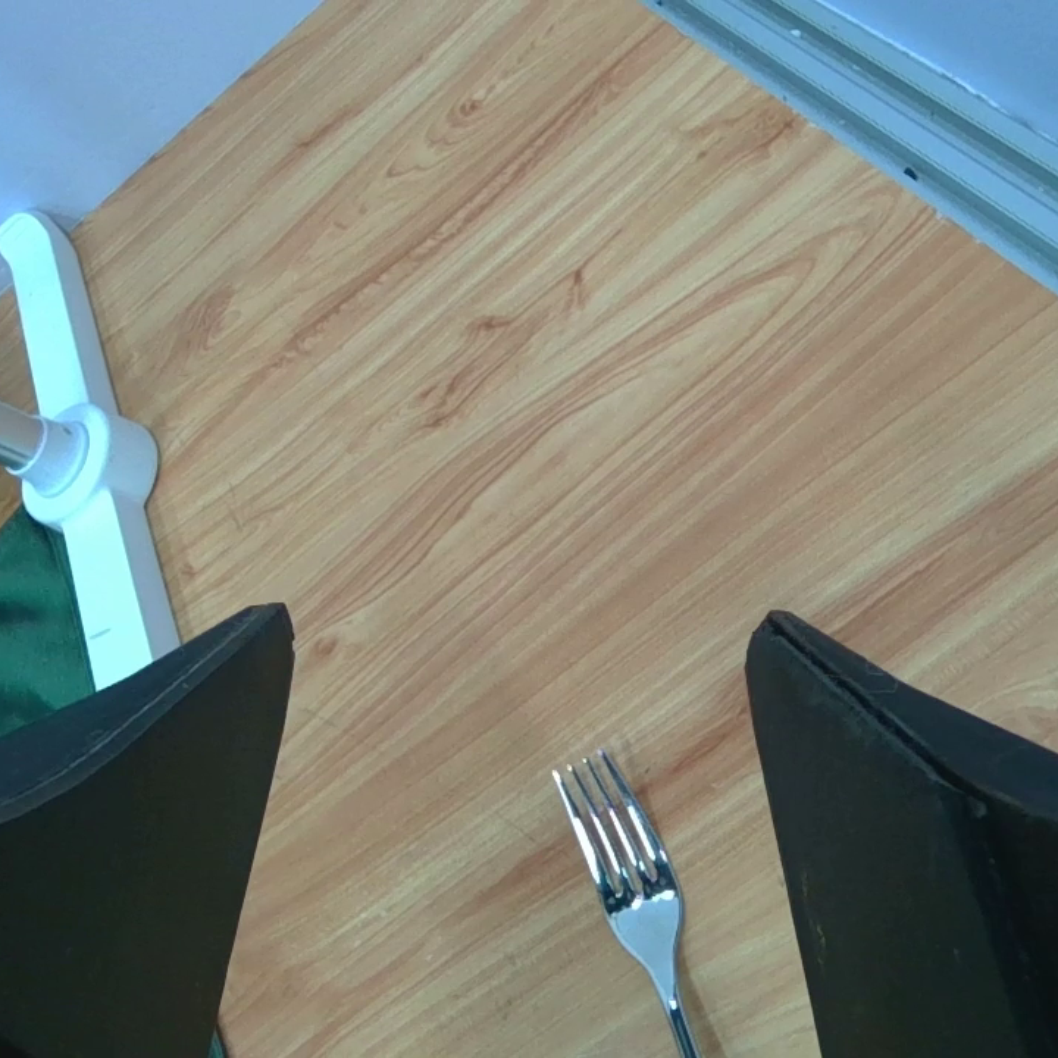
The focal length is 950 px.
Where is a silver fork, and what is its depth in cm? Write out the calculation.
Location: (638, 891)
Endpoints: (608, 919), (679, 892)
Span in pixels = √((679 - 608)² + (919 - 892)²) = 76 px
Real span ≈ 2.2 cm
Distance from the camera = focal length · real span / span in pixels = 950 · 2.2 / 76 = 27.5 cm
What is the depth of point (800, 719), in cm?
12.0
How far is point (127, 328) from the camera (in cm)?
47.7
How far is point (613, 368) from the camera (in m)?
0.34
